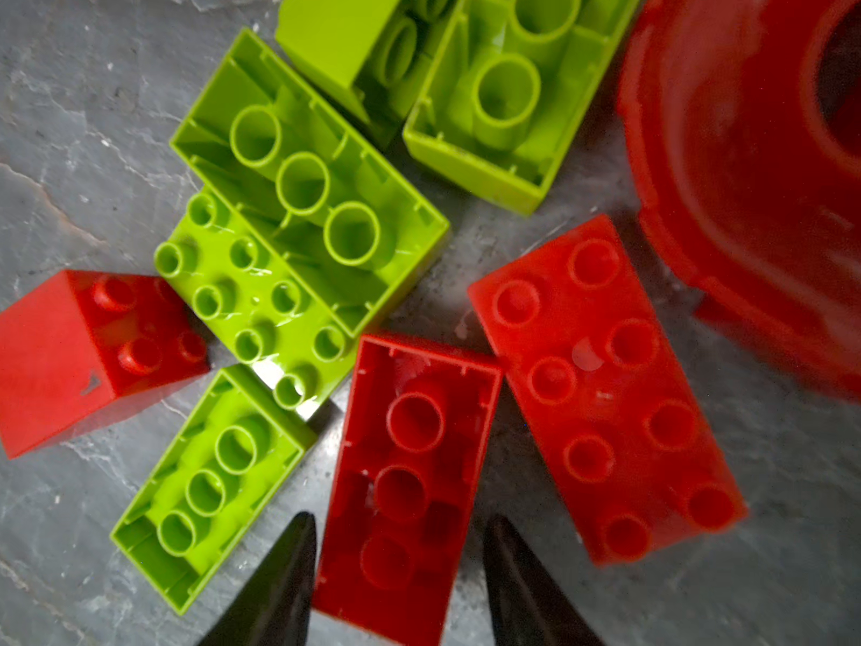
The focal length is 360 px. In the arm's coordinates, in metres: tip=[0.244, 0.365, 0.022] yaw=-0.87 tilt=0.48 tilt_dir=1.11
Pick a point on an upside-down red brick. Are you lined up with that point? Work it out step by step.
Upside-down red brick: at (410, 436)
Spot straight below the gripper: (406, 508)
Offset right in the image ≈ 0.005 m
Offset up in the image ≈ 0.027 m
Image right, in the arm's axes = (cos(yaw), sin(yaw)) = (cos(-0.87), sin(-0.87)) = (0.645, -0.764)
Image up, in the arm's axes = (-sin(yaw), cos(yaw)) = (0.764, 0.645)
Move = offset right · image right + offset up · image up = 0.005 · (0.645, -0.764) + 0.027 · (0.764, 0.645) = (0.024, 0.014) m
Goal = tip + move = (0.244, 0.365) + (0.024, 0.014) = (0.268, 0.379) m
Distance to move = √(0.024² + 0.014²) = 0.028 m
Lined up (within 0.02 m)? 0.028 ≥ 0.02, so no
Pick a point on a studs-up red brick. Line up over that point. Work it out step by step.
Studs-up red brick: at (606, 386)
Spot straight below the gripper: (406, 508)
Offset right in the image ≈ 0.046 m
Offset up in the image ≈ 0.039 m
Image right, in the arm's axes = (cos(yaw), sin(yaw)) = (cos(-0.87), sin(-0.87)) = (0.645, -0.764)
Image up, in the arm's axes = (-sin(yaw), cos(yaw)) = (0.764, 0.645)
Move = offset right · image right + offset up · image up = 0.046 · (0.645, -0.764) + 0.039 · (0.764, 0.645) = (0.059, -0.010) m
Goal = tip + move = (0.244, 0.365) + (0.059, -0.010) = (0.303, 0.355) m
Distance to move = √(0.059² + (-0.010)²) = 0.060 m
Lined up before the move (within 0.02 m)? 0.060 ≥ 0.02, so no
